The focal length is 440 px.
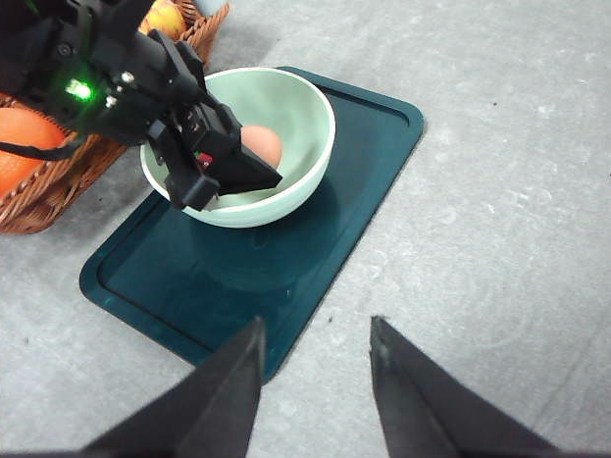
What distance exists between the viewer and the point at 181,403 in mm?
81

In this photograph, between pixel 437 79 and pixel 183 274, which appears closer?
pixel 183 274

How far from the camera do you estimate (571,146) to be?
34.5 centimetres

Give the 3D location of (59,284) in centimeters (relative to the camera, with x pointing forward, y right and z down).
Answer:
(32.2, -17.5, 4.0)

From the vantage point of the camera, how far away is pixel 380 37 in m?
0.439

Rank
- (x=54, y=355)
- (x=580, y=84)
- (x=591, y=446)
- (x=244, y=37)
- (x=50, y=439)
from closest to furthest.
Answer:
(x=591, y=446)
(x=50, y=439)
(x=54, y=355)
(x=580, y=84)
(x=244, y=37)

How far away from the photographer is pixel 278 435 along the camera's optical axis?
10.09 inches

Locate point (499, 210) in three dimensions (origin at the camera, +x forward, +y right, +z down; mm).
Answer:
(320, 141, -14)

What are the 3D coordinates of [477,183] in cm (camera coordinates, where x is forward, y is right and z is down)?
(33.5, 13.0, -3.4)

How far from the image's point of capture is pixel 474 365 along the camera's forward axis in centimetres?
26.5

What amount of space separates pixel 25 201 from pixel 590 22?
50.9cm

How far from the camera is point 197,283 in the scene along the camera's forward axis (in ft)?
1.010

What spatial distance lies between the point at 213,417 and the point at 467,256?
25.8cm

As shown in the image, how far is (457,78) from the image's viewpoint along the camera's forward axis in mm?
398

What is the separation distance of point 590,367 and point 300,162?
9.04 inches

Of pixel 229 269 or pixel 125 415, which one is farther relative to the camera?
pixel 229 269

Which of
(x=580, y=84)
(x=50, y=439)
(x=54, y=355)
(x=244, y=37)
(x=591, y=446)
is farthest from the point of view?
(x=244, y=37)

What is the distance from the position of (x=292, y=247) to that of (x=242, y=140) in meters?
0.082

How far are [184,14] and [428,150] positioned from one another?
0.269 m

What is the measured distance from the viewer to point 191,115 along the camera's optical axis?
241mm

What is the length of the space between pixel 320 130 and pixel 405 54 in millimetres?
170

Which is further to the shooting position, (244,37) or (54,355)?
(244,37)

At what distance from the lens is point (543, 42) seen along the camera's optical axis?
41.3cm
